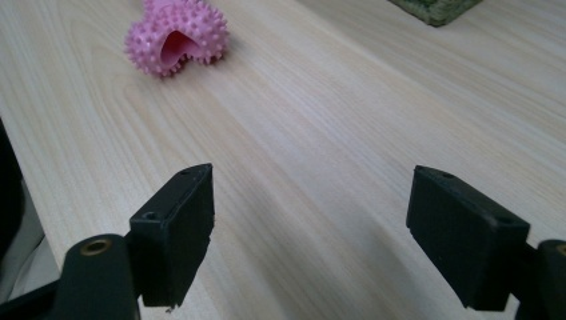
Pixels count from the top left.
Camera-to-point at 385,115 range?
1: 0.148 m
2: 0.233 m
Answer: 1: 0.148 m
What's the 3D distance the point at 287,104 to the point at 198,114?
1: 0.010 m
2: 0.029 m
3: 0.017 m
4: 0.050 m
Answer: 4: 0.050 m
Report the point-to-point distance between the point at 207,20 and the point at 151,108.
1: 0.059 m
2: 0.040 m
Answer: 1: 0.059 m
